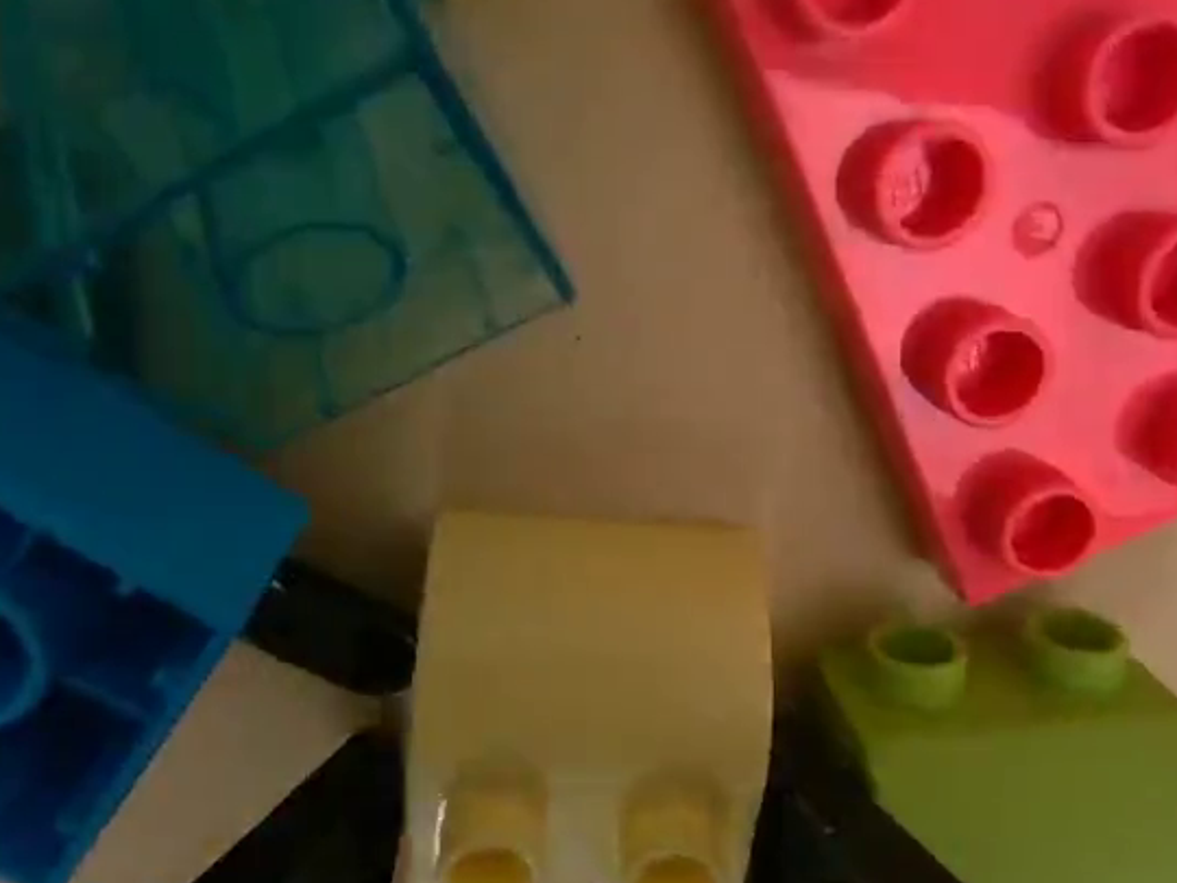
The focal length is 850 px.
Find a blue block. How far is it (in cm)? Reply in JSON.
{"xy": [64, 561], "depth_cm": 6.4}
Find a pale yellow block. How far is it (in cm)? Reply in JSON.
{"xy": [591, 698], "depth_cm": 7.0}
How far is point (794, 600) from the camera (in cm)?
9.1
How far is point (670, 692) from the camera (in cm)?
7.0
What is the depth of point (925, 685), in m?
0.083
